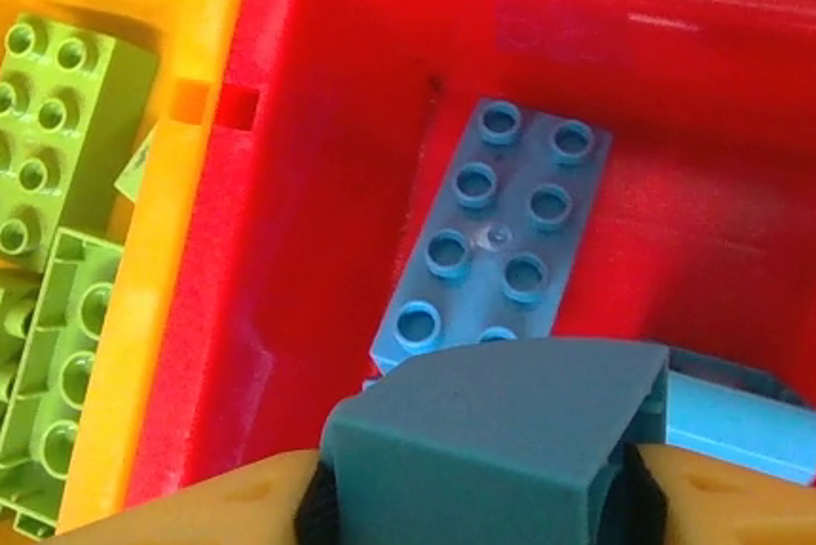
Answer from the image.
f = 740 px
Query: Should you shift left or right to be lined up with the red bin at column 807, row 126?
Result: Right
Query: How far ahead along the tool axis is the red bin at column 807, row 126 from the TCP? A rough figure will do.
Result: 6 centimetres
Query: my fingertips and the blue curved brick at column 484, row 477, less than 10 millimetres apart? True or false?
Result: False
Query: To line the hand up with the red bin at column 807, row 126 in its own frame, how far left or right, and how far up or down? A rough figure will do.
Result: Right by 6 centimetres and up by 3 centimetres
